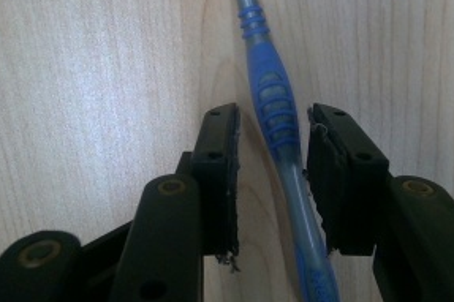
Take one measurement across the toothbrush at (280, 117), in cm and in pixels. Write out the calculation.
Actual span ≈ 1.2 cm
Edge pixels: (260, 122), (296, 114)
Span in the image = √((296 − 260)² + (122 − 114)²) = 37 px
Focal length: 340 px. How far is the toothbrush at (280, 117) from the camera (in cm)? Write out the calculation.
Depth = focal length × actual span ÷ span in the image = 340 × 1.2 ÷ 37 = 11.0 cm
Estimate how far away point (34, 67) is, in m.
0.111
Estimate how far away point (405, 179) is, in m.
0.074
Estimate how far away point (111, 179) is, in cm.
11.9
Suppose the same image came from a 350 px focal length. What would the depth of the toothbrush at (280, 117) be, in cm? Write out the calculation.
Depth = focal length × actual span ÷ span in the image = 350 × 1.2 ÷ 37 = 11.4 cm
